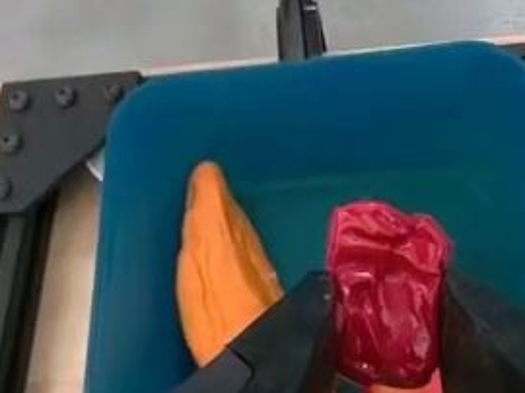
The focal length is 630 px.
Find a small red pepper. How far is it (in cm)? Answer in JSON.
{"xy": [391, 248], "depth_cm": 10.4}
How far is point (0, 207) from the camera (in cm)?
23.6
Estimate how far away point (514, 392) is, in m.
0.068
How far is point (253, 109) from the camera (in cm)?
20.9
